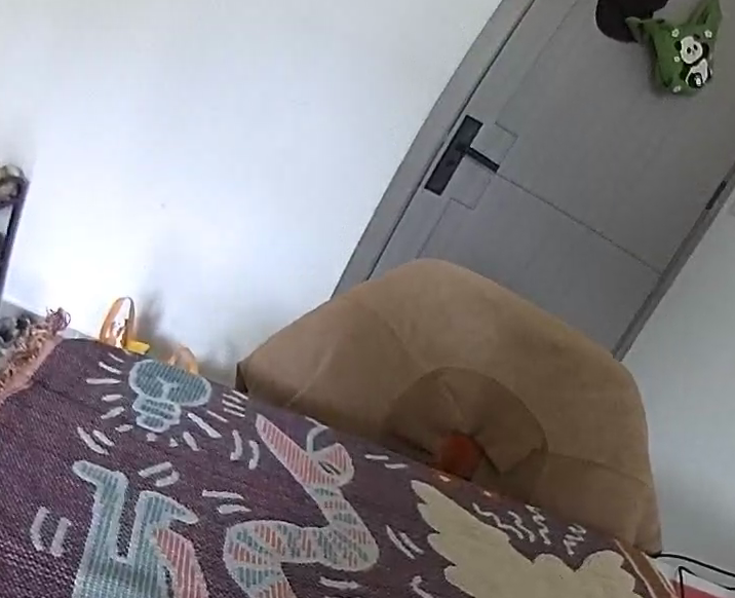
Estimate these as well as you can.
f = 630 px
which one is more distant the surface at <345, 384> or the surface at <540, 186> The surface at <540, 186>.
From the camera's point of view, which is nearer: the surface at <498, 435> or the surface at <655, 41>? The surface at <498, 435>.
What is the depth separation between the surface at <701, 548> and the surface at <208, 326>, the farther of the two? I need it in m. 0.70 meters.
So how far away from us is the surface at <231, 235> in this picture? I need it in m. 1.78 meters.
